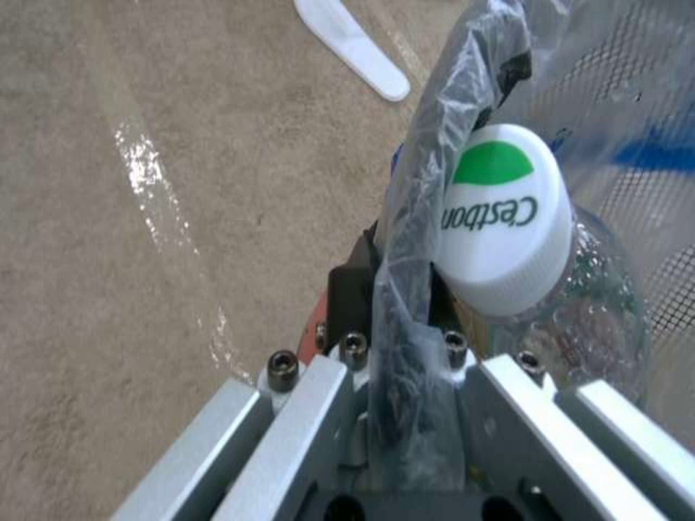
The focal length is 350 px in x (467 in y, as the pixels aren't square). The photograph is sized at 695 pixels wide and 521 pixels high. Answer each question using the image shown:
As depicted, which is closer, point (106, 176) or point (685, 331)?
point (685, 331)

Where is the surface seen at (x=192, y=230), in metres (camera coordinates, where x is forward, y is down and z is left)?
(0.448, -0.029, 0.197)

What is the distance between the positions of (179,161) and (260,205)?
0.383ft

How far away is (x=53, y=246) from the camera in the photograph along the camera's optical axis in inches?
15.27

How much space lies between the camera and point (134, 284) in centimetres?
40.2

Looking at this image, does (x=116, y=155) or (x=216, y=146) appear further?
(x=216, y=146)

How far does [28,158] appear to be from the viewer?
0.413 metres

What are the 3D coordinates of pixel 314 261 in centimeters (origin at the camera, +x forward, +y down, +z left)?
(49.2, 0.1, 4.5)

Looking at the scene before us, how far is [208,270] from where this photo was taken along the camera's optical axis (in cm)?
43.7

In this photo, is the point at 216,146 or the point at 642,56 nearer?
the point at 642,56

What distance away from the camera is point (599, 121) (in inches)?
6.55

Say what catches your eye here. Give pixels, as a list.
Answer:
- bottle cap (500, 218)

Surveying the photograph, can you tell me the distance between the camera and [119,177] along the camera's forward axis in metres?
0.441

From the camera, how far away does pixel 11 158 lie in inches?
15.96

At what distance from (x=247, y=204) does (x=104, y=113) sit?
0.208 m

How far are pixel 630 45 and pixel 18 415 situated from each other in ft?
1.626

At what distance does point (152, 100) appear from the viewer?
1.634ft

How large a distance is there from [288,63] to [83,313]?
0.429 meters
